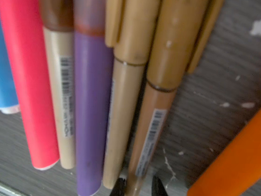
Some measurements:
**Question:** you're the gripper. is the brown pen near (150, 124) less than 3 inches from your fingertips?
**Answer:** Yes.

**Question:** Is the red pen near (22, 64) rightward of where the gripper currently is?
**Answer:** No.

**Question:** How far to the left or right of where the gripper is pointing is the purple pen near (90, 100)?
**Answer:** I'd say 19 millimeters to the left.

